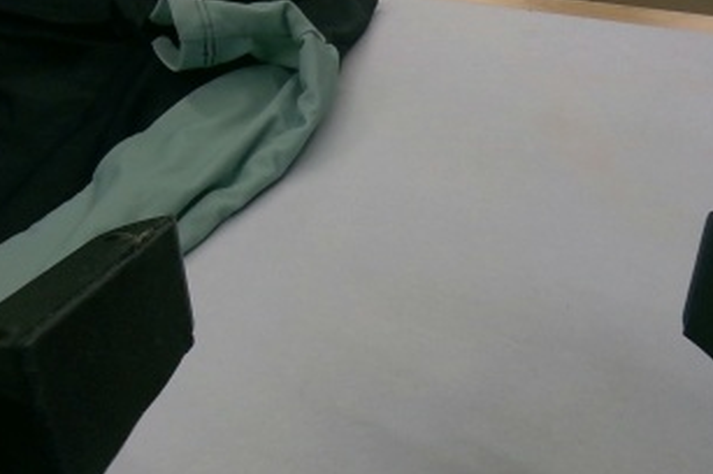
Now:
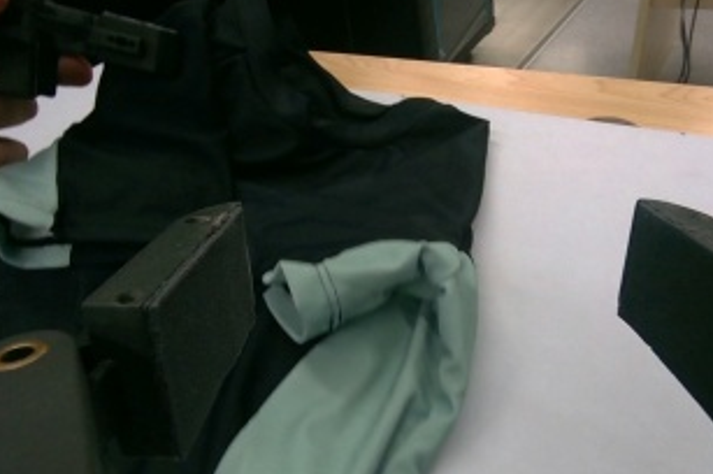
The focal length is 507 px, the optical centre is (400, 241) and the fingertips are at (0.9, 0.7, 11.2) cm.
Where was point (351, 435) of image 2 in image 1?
[221, 141]
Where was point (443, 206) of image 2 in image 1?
[323, 27]
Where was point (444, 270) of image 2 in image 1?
[304, 26]
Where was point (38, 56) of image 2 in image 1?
out of view
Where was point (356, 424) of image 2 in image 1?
[226, 136]
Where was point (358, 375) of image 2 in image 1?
[233, 109]
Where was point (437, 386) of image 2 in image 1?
[296, 112]
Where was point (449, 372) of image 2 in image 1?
[304, 99]
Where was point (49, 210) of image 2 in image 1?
out of view
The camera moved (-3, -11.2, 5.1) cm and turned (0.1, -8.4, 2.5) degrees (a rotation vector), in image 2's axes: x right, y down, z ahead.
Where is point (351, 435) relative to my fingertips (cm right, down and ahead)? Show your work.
Same point in image 1: (221, 141)
Lens distortion: small
With the camera's turn undone = (221, 141) rotated by (-0.1, 8.4, -2.5) degrees = (297, 152)
Shift in y = 152 - 435 = -283 px
Pixels from centre = 152 - 241 = -89 px
Depth = (focal length × move down - pixels from centre × move ahead) / shift = (507 × (-11.2) - (-89) × 5.1) / (-283) = (-5678.4 - (-453.9)) / (-283) = -5224.5 / (-283) = 18.5 cm
Right of the camera = (x - centre x) × depth / focal length = (351 - 400) × 18.5 / 507 = -1.8 cm
Down from the camera = (y - centre y) × depth / focal length = (435 - 241) × 18.5 / 507 = 7.1 cm
From the fingertips = (right, down, depth) - fingertips = (-1.8, 7.1, 18.5) - (0.9, 0.7, 11.2) = (-2.7, 6.4, 7.3) cm
If I closed now, would that point be between the fingertips? no
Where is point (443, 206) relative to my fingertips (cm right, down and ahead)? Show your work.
Same point in image 1: (323, 27)
Lens distortion: small
With the camera's turn undone = (323, 27) rotated by (-0.1, 8.4, -2.5) degrees = (389, 33)
Shift in y = 33 - 206 = -173 px
Pixels from centre = 33 - 241 = -208 px
Depth = (focal length × move down - pixels from centre × move ahead) / shift = (507 × (-11.2) - (-208) × 5.1) / (-173) = (-5678.4 - (-1060.8)) / (-173) = -4617.6 / (-173) = 26.7 cm
Right of the camera = (x - centre x) × depth / focal length = (443 - 400) × 26.7 / 507 = 2.3 cm
Down from the camera = (y - centre y) × depth / focal length = (206 - 241) × 26.7 / 507 = -1.8 cm
From the fingertips = (right, down, depth) - fingertips = (2.3, -1.8, 26.7) - (0.9, 0.7, 11.2) = (1.4, -2.5, 15.5) cm
If I closed now, would that point be between the fingertips? no
